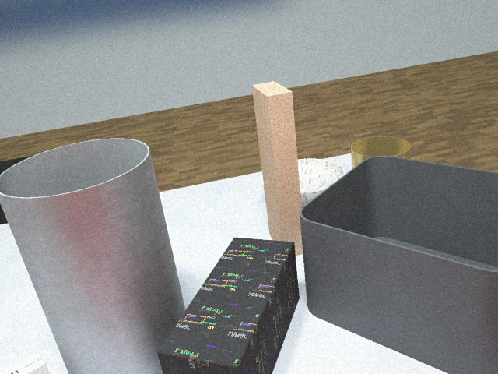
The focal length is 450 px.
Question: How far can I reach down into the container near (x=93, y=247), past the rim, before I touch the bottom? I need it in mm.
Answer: 217 millimetres

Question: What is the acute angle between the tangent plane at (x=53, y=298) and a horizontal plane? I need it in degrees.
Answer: 90 degrees

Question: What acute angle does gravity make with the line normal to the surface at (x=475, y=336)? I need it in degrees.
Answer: 90 degrees

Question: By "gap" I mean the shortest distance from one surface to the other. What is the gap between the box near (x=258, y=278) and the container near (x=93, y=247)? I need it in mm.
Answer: 16 millimetres

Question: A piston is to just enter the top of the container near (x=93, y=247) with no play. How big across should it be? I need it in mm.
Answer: 124 millimetres

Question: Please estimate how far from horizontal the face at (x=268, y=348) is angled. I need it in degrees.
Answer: 90 degrees

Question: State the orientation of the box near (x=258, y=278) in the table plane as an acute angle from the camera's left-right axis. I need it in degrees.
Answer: 71 degrees

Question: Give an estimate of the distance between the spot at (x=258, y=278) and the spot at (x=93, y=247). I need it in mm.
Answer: 165 millimetres

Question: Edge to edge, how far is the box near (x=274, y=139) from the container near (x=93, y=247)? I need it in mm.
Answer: 163 millimetres

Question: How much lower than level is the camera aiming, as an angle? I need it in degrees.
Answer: 25 degrees

